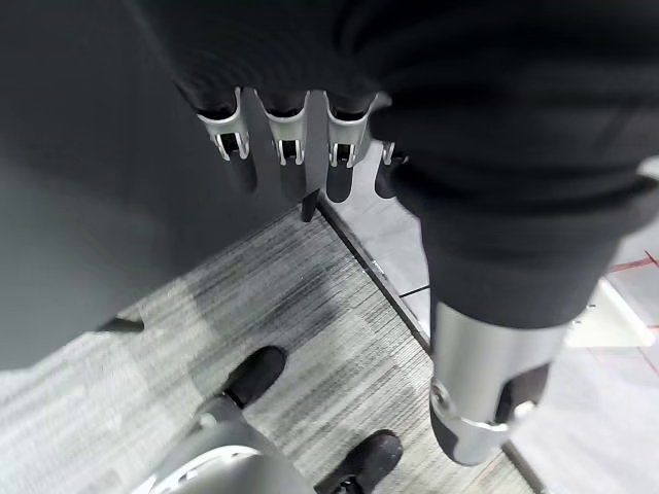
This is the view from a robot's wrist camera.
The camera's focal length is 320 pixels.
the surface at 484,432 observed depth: 10.3 centimeters
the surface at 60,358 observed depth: 56.5 centimeters
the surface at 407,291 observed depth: 64.0 centimeters
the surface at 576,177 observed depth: 5.2 centimeters
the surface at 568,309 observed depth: 7.4 centimeters
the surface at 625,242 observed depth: 24.8 centimeters
